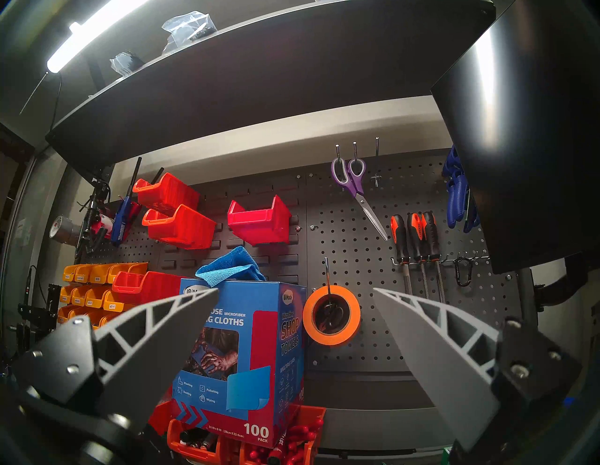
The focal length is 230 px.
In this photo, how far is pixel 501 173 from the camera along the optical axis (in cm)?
27.2

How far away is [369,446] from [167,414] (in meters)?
0.391

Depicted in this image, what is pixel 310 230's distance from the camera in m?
0.562

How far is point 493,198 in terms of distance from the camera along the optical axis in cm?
28.6

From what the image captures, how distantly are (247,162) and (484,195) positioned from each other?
0.741 m

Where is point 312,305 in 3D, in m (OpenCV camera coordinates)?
(0.033, 0.152, 0.454)

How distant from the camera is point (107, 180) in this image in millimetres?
929

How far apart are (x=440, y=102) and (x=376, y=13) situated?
23.8cm

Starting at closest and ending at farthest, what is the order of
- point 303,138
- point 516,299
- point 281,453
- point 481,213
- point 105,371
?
point 105,371 → point 281,453 → point 481,213 → point 516,299 → point 303,138

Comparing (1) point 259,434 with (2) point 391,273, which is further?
(2) point 391,273

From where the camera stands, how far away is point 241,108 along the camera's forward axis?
0.647 m

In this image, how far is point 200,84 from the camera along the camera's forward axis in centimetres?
56.2

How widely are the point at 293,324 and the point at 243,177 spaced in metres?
0.455

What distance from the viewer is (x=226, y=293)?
34.5 centimetres

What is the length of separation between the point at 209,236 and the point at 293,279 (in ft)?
0.856

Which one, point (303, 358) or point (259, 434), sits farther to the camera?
point (303, 358)

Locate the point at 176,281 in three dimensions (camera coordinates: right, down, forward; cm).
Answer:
(-29.7, 12.6, 54.3)

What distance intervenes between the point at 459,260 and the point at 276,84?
2.011ft

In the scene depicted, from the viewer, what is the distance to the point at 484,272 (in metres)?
0.426

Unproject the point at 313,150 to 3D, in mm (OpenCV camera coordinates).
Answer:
(60, -279, 785)

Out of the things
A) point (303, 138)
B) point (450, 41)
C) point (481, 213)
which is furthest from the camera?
point (303, 138)

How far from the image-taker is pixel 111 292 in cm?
59.2
